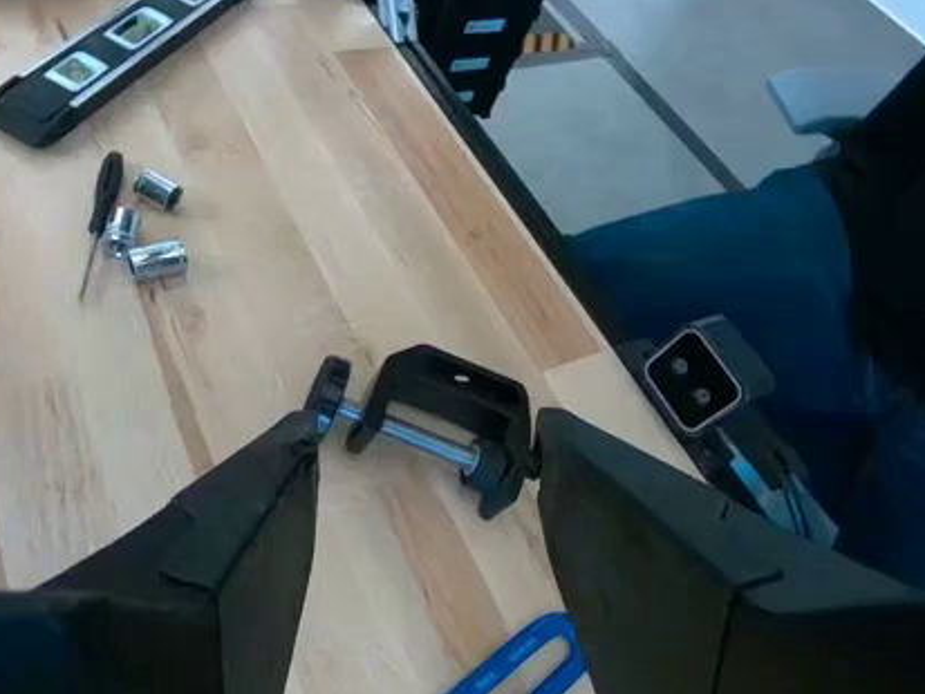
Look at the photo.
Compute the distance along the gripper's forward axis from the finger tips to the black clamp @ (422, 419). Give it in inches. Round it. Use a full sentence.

In the gripper's forward direction, the gap from the tips to the black clamp @ (422, 419) measures 9 in.

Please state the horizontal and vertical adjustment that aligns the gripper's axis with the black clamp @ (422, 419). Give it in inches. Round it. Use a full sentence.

The gripper should go 1 in to the right and 4 in down.

